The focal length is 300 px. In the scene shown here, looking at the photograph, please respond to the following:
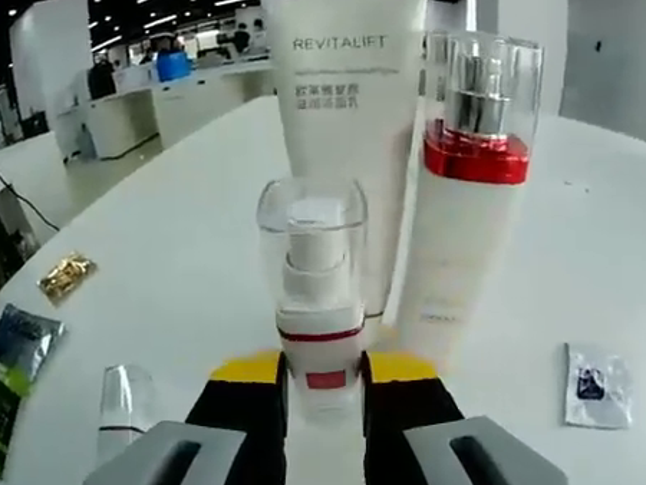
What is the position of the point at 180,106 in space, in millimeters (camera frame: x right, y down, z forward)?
(-1278, -1186, 2289)

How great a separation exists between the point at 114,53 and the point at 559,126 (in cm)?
596.7

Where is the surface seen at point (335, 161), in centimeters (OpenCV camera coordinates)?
(0.4, -2.8, 10.4)

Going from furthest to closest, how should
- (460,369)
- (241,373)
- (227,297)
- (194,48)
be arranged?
(194,48)
(227,297)
(460,369)
(241,373)

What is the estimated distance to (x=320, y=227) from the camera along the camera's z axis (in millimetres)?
75

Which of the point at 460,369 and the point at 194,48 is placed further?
the point at 194,48

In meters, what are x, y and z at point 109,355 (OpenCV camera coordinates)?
(-0.148, 0.082, 0.163)

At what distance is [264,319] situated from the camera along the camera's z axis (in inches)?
7.63

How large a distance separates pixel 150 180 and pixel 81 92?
12.215 ft

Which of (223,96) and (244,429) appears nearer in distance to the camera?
(244,429)

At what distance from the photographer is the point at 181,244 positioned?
0.264 metres

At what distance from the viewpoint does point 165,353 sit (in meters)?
0.170

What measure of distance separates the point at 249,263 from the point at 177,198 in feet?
0.558

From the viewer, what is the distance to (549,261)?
0.699 feet

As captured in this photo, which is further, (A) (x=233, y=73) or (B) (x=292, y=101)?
(A) (x=233, y=73)

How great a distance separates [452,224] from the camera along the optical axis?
0.097 m

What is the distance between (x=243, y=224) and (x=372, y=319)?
0.575ft

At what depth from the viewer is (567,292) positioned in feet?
0.600

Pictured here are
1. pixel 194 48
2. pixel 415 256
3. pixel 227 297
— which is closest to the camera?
pixel 415 256

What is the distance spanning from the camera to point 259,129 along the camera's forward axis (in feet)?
1.807

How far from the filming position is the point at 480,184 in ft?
0.280

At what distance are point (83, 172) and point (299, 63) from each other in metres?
3.786

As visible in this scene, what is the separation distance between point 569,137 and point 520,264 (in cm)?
59.5
